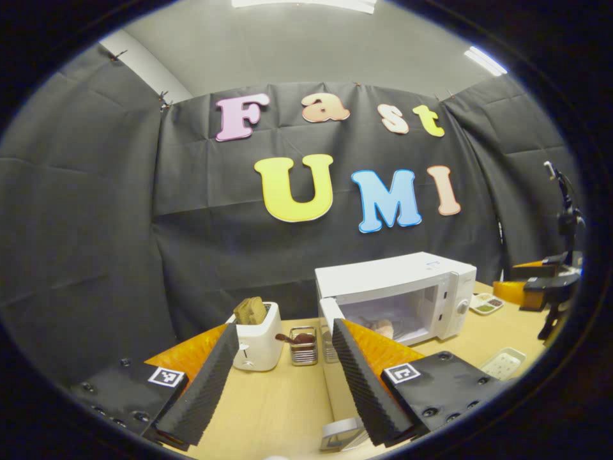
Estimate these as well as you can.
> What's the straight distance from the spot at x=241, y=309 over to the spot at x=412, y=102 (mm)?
~1665 mm
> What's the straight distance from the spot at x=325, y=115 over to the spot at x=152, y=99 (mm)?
~1054 mm
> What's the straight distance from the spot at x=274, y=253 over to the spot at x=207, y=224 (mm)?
~315 mm
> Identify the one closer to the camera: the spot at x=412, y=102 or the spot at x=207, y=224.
The spot at x=207, y=224
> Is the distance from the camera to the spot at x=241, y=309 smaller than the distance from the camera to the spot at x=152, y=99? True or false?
True
